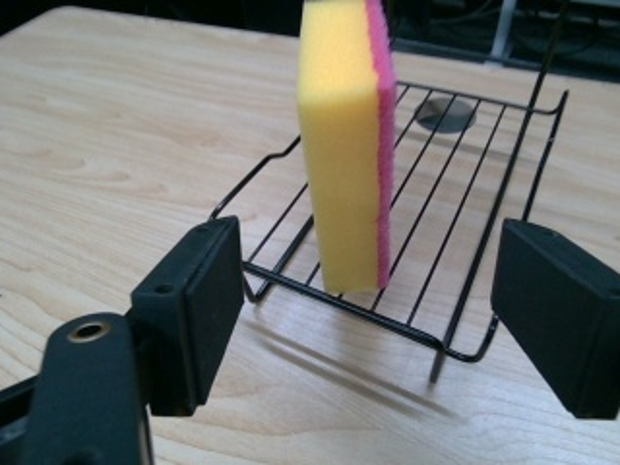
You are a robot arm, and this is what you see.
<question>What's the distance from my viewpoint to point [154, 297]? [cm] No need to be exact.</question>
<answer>Approximately 7 cm</answer>
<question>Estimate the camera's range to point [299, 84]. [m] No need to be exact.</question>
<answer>Approximately 0.13 m</answer>
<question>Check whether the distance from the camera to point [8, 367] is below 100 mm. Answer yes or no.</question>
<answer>No</answer>
